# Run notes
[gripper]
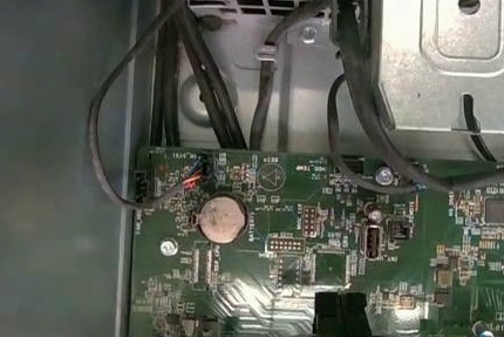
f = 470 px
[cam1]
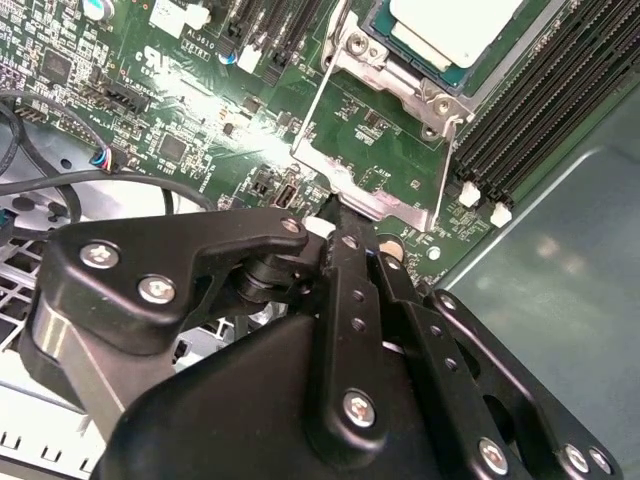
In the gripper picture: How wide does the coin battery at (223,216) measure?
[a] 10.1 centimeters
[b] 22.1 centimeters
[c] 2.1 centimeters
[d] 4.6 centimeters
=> c
